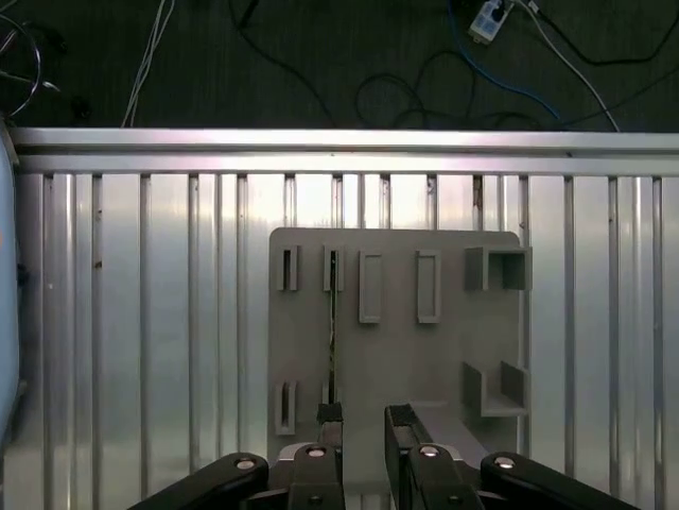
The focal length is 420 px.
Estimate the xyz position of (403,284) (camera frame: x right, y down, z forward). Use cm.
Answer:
(5.3, 2.0, 34.4)

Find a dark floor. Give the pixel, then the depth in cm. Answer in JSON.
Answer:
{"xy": [319, 64], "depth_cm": 119.1}

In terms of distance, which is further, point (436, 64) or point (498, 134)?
point (436, 64)

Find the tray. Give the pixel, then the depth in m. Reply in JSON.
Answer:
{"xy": [404, 350], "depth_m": 0.344}

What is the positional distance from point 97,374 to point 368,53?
3.708ft

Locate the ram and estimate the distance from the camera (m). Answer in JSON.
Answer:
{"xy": [332, 329], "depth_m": 0.339}

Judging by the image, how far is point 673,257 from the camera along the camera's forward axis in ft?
1.183

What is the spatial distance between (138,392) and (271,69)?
1.066 meters

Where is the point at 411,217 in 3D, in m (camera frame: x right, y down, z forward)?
(0.060, -0.036, 0.354)

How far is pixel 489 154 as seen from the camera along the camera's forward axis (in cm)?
36.0

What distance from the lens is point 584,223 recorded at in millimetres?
359

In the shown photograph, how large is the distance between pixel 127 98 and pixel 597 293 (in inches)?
49.38

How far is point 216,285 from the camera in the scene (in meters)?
0.349

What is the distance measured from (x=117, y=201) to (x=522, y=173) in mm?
343

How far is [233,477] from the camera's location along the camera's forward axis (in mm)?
97

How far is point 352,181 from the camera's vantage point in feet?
1.158

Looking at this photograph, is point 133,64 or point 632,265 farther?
point 133,64

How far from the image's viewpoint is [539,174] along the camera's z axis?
35.9cm

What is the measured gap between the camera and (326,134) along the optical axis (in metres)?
0.351

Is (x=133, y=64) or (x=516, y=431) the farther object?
(x=133, y=64)
